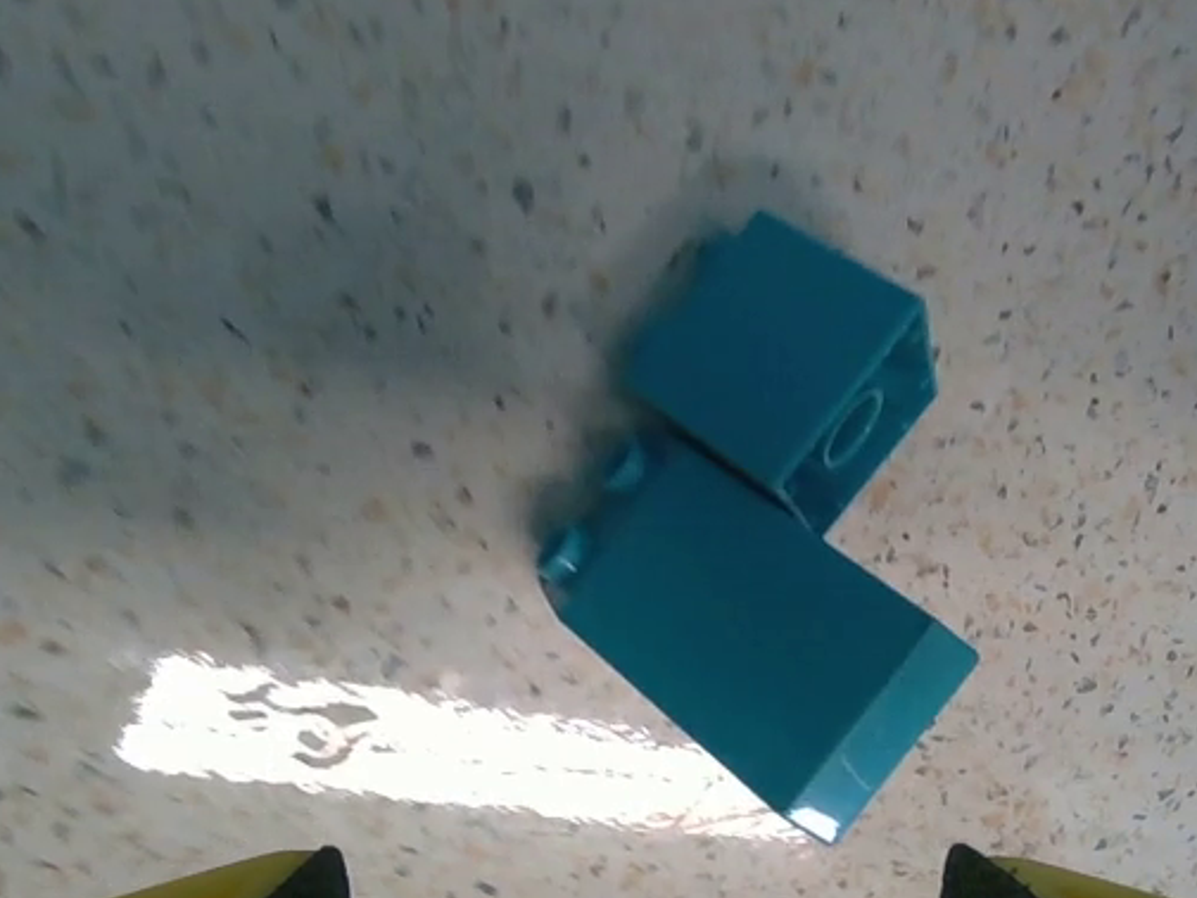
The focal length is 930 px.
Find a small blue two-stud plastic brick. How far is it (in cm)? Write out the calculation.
Location: (789, 371)
Edge pixels: (650, 699), (927, 349)
Apparent span = √((927 − 650)² + (699 − 349)²) = 446 px
Real span ≈ 6.3 cm
Depth = focal length × real span ÷ apparent span = 930 × 6.3 ÷ 446 = 13.1 cm
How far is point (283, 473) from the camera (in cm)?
13.5
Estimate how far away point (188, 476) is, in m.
0.131
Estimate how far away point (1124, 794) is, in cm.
19.6
